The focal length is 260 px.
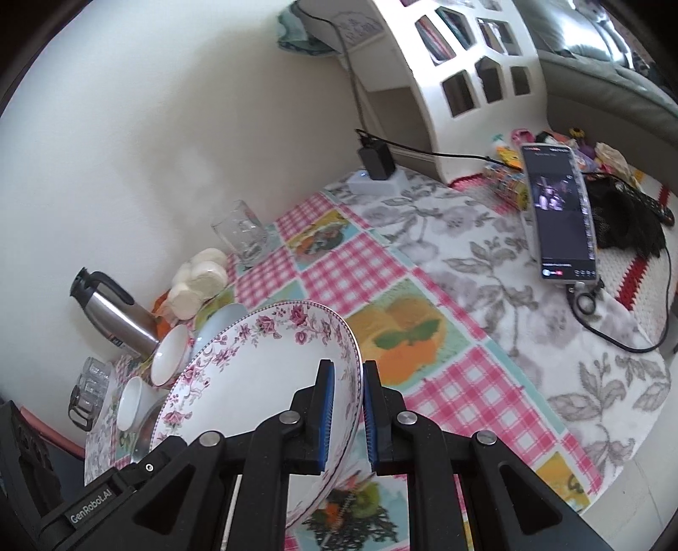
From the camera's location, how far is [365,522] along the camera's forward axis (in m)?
0.16

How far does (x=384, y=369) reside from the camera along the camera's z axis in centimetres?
24.8

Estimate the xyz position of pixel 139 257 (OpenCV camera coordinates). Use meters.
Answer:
(-0.537, -0.110, 0.523)

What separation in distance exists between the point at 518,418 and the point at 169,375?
476mm

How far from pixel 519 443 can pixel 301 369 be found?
18.3 centimetres

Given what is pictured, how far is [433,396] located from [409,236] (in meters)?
0.22

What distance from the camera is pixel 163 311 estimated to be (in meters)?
0.50

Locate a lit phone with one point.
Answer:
(559, 212)

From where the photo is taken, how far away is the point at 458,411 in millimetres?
190

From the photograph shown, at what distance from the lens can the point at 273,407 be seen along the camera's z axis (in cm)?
16.7

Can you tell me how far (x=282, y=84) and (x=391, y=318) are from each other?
1.822ft

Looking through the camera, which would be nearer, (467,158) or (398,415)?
(398,415)

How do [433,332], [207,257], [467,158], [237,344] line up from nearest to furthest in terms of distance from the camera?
[237,344]
[433,332]
[467,158]
[207,257]

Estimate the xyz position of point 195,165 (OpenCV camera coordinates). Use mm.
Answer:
(-338, -304, 469)

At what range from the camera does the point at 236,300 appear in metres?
0.44

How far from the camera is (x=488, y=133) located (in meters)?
0.35

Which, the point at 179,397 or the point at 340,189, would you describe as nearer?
the point at 179,397

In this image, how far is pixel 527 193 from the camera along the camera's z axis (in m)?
0.27
